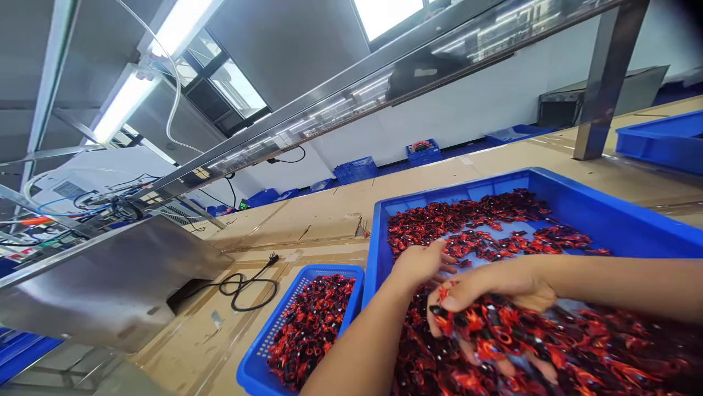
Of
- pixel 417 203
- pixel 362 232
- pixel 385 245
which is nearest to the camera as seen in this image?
pixel 385 245

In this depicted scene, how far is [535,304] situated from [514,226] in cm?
30.9

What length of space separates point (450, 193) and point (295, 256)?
2.065 ft

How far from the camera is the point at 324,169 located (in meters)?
3.466

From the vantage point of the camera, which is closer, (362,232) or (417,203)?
(417,203)

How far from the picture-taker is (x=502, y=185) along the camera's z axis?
1.529ft

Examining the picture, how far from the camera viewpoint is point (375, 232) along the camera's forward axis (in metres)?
0.443

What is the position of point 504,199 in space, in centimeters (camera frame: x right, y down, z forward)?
(43.0, 0.2, 46.7)

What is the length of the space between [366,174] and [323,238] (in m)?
2.283

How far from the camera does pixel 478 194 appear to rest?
48.8 centimetres

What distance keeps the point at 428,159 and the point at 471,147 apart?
1.157 m

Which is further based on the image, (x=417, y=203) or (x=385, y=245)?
(x=417, y=203)

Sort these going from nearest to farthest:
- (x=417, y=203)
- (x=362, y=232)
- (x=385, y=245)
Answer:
(x=385, y=245), (x=417, y=203), (x=362, y=232)

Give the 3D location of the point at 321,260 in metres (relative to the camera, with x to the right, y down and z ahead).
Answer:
(-0.093, 0.285, 0.597)

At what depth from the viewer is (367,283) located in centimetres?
32.8

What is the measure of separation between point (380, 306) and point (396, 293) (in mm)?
29

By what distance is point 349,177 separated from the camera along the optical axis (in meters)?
3.027

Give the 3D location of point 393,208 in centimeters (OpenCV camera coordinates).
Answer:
(15.7, 4.1, 58.1)

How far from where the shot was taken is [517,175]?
447 mm

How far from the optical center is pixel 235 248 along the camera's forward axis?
3.190 feet

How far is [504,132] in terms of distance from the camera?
2670mm

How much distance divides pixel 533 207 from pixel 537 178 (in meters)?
0.095
